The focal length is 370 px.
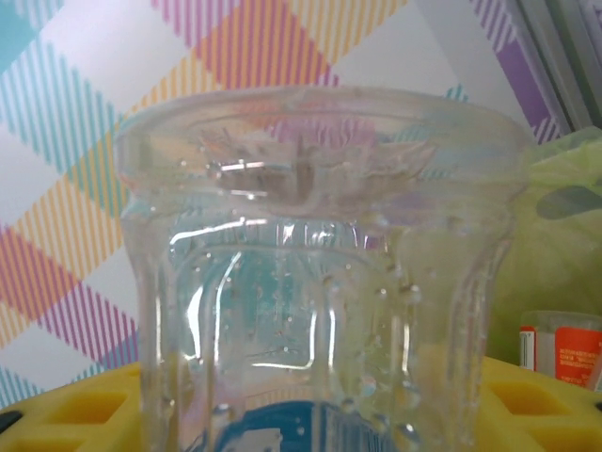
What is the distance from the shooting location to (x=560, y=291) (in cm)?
30.5

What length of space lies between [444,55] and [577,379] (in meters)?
0.276

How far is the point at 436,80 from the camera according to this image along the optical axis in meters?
0.345

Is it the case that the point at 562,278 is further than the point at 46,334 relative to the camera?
No

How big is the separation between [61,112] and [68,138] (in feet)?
0.078

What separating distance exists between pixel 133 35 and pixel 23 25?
0.087 metres

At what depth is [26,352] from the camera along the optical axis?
44.9 centimetres

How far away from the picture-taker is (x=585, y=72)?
0.321 meters

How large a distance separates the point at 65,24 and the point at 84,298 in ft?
0.917

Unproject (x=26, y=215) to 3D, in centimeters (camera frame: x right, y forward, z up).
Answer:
(-27.4, 37.2, 1.2)

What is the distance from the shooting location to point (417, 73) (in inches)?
13.44

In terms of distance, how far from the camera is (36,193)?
14.30 inches

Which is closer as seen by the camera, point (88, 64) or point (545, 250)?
point (545, 250)

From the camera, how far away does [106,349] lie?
45.6cm

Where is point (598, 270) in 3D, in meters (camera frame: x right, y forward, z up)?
(0.238, 0.289, -0.034)

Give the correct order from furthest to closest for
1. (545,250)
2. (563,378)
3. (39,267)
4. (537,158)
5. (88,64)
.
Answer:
1. (39,267)
2. (88,64)
3. (545,250)
4. (537,158)
5. (563,378)

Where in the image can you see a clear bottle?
(320,264)

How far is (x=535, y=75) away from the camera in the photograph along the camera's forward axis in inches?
13.71
